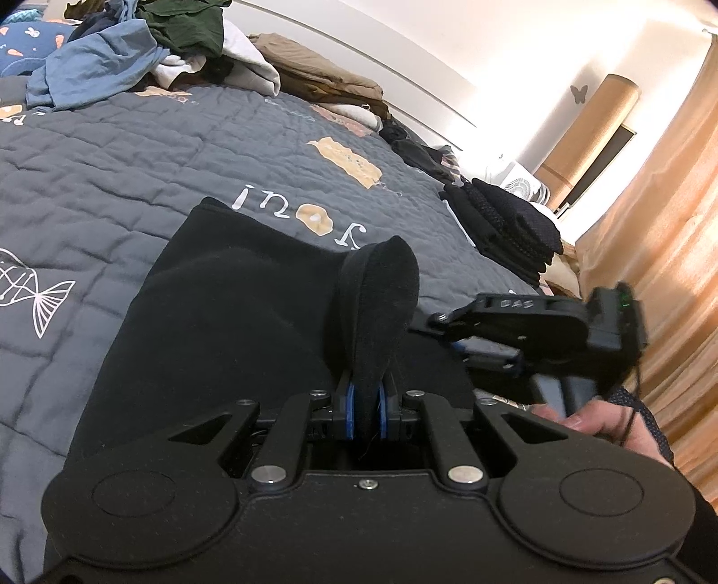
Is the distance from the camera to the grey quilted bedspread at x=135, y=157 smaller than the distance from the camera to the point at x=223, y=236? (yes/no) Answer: no
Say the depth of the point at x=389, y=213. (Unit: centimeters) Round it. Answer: roughly 63 centimeters
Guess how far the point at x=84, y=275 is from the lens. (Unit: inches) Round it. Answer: roughly 7 inches
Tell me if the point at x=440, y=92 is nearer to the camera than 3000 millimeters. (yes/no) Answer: yes
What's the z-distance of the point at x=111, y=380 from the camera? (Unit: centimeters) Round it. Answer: roughly 13 centimeters
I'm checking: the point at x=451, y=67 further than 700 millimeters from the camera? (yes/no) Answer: yes
